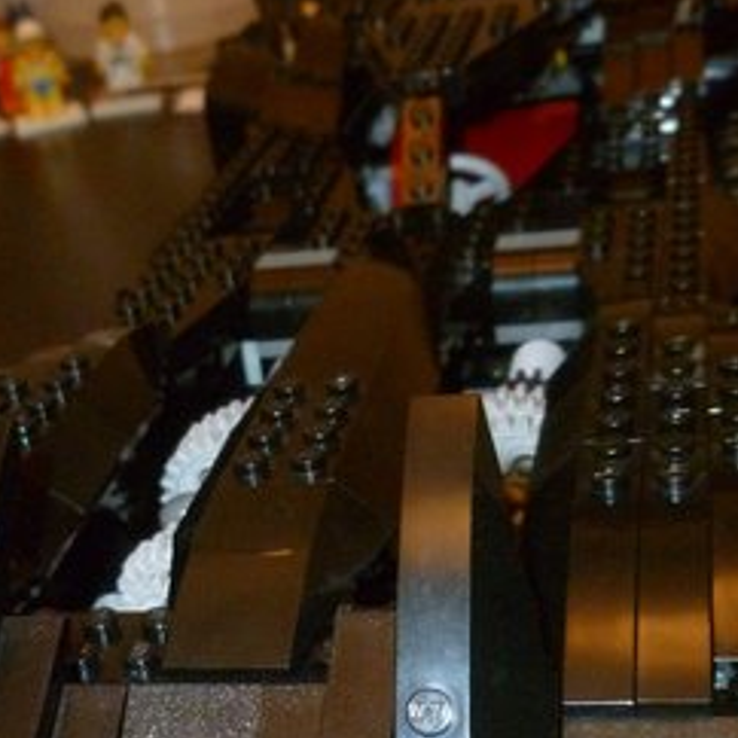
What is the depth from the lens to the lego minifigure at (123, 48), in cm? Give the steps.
Edges: (118, 0), (117, 95)
Actual size across the line of sight: about 4.4 cm
Apparent size = sqrt((118 - 117)^2 + (95 - 0)^2) = 95 px
Focal length: about 1580 px
Depth = focal length * actual size / apparent size = 1580 * 4.4 / 95 = 73.2 cm
